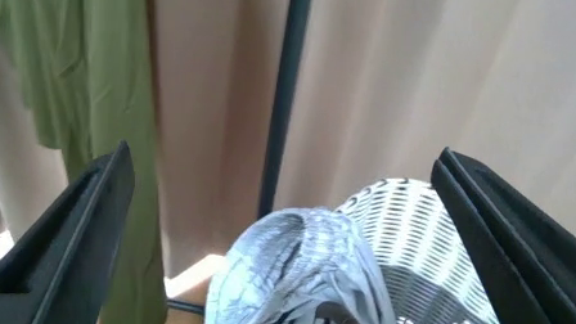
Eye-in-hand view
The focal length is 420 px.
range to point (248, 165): 74.7 centimeters
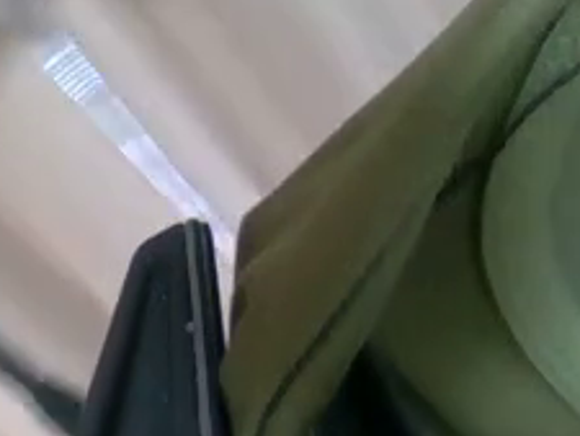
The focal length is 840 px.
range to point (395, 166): 8.9 centimeters
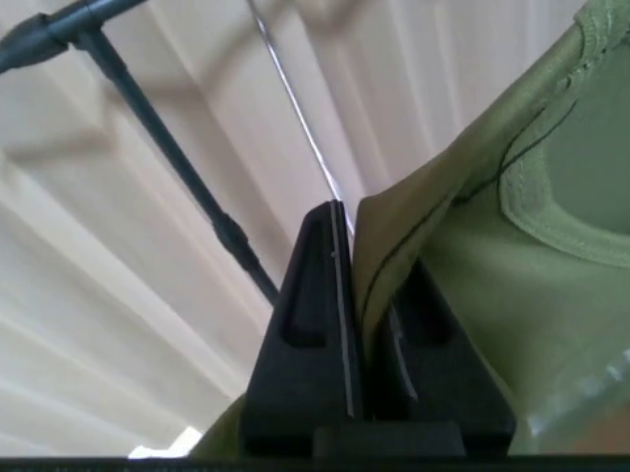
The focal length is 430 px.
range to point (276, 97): 63.1 centimeters
